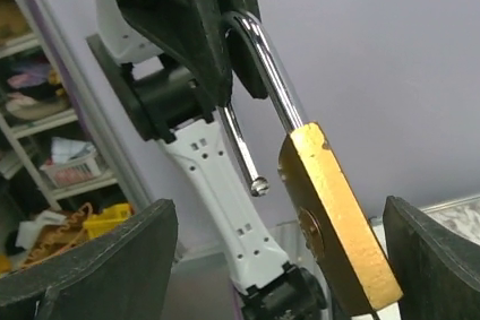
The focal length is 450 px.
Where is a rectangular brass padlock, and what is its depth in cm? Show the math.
Location: (344, 245)
Edges: (288, 134), (376, 309)
Apparent size = sqrt((376 - 288)**2 + (309 - 134)**2) = 196 px
True size ~ 4.7 cm
Distance from the camera = focal length * true size / apparent size = 450 * 4.7 / 196 = 10.8 cm
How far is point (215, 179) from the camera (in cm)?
47.6
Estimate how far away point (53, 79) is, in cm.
215.5
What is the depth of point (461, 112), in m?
0.736
